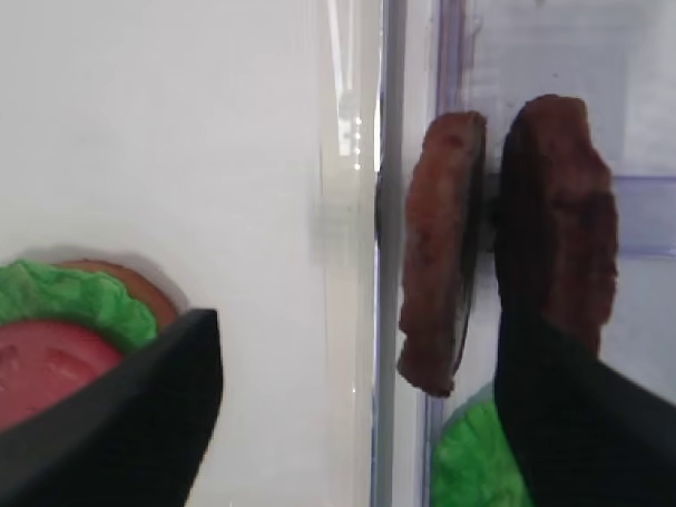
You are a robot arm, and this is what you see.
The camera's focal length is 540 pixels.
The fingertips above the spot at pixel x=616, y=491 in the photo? Yes.
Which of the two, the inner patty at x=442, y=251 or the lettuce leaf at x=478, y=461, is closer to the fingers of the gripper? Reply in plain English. Go with the inner patty.
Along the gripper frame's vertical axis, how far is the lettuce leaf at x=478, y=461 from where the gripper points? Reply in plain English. It's 10.9 cm down in the gripper's frame.
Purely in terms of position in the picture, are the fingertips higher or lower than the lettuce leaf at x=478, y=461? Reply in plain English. The fingertips are higher in the picture.
